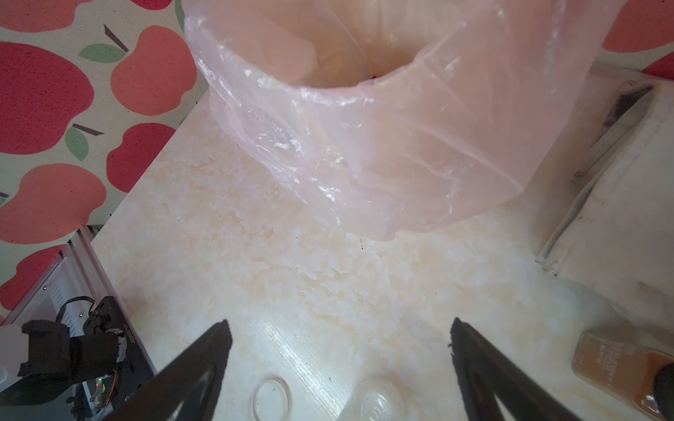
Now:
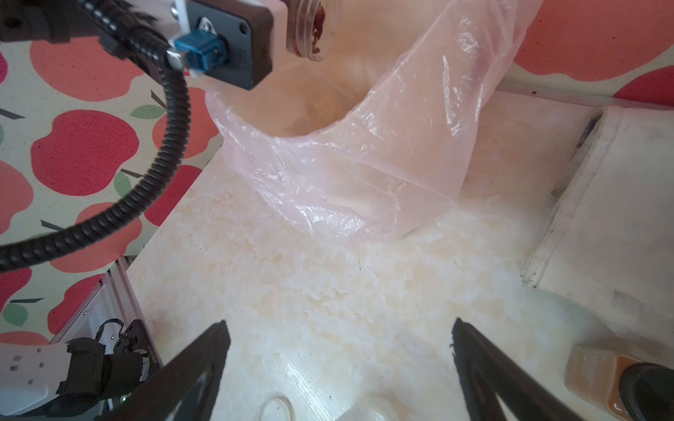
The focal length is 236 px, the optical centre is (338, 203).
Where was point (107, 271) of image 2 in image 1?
[68, 241]
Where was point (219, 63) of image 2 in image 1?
moved
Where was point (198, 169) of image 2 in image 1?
[171, 129]
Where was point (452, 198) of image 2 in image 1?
[523, 184]
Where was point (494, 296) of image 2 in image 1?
[505, 280]
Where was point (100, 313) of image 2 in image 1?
[63, 288]
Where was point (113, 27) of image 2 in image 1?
moved
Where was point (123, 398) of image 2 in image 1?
[99, 379]
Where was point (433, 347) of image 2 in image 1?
[439, 331]
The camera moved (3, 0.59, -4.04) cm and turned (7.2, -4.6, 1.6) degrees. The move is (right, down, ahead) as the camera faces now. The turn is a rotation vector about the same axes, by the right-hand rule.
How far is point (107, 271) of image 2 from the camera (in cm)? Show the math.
Same point in image 1: (68, 241)
Lens distortion: small
Corrected for the turn = (68, 241) rotated by (-7.2, 4.6, -1.6) degrees = (103, 275)
Disparity in x = 103 - 107 = -4 px, too small to triangulate
Depth by eye: about 62.3 cm
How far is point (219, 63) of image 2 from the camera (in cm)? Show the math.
Same point in image 1: it moved, so can't triangulate
Depth by eye: about 9.4 cm
